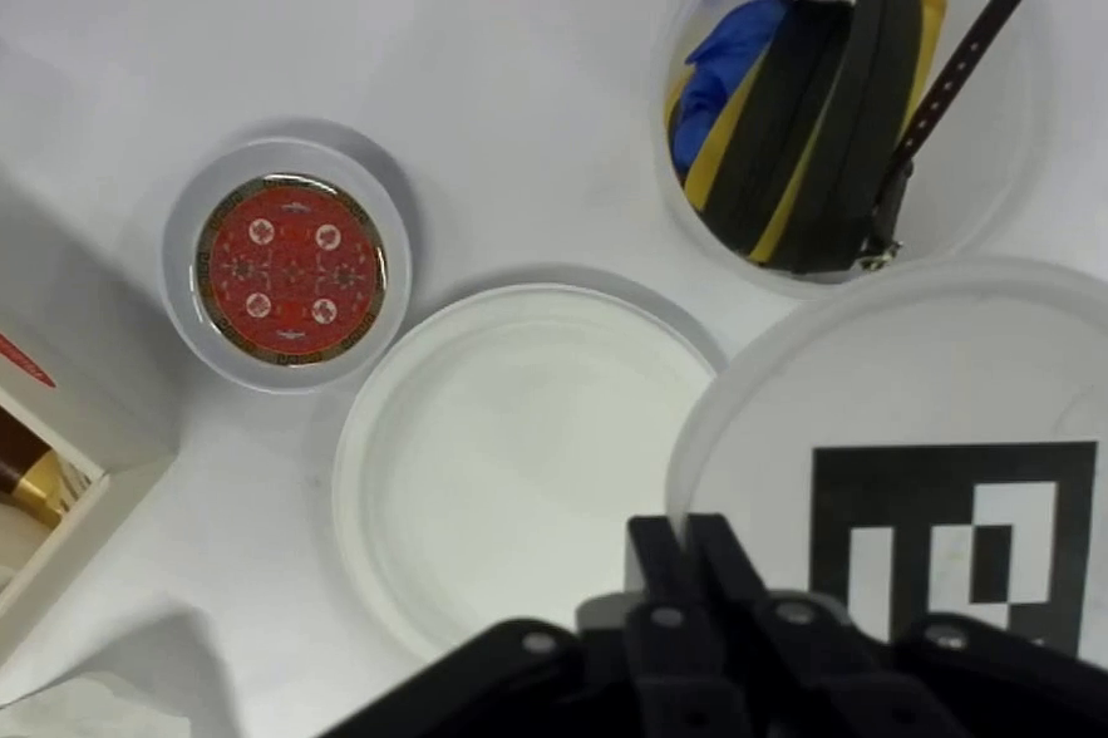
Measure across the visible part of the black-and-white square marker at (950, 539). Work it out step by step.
Real size ≈ 5.5 cm
Edges: (813, 532), (1088, 548)
Size in pixels = √((1088 − 813)² + (548 − 532)²) = 275 px
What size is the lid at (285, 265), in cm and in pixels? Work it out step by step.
Real size ≈ 8.6 cm
Edges: (230, 153), (341, 377)
Size in pixels = √((341 − 230)² + (377 − 153)²) = 250 px
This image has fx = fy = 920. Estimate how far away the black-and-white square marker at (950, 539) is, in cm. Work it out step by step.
Depth = focal length × real size ÷ size in pixels = 920 × 5.5 ÷ 275 = 18.4 cm
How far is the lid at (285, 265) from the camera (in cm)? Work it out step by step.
Depth = focal length × real size ÷ size in pixels = 920 × 8.6 ÷ 250 = 31.6 cm
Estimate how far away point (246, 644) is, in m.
0.35
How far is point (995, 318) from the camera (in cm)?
17.5
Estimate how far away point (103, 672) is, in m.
0.35
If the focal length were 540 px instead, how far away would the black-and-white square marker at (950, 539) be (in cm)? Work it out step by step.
Depth = focal length × real size ÷ size in pixels = 540 × 5.5 ÷ 275 = 10.8 cm
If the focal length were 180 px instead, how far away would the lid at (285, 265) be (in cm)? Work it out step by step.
Depth = focal length × real size ÷ size in pixels = 180 × 8.6 ÷ 250 = 6.2 cm
